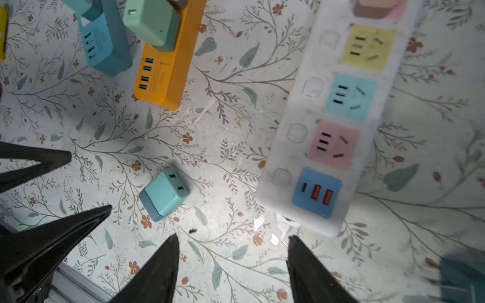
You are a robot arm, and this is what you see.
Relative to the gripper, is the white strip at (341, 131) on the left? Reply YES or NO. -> NO
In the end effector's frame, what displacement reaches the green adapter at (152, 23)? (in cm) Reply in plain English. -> 7.7 cm to the left, 11.4 cm up and 14.0 cm forward in the gripper frame.
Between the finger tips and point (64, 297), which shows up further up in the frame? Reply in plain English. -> The finger tips are further up in the frame.
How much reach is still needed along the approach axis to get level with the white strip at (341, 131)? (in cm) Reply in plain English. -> Roughly 7.6 cm ahead of the tips.
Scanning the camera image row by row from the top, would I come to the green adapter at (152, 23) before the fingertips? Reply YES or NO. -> YES.
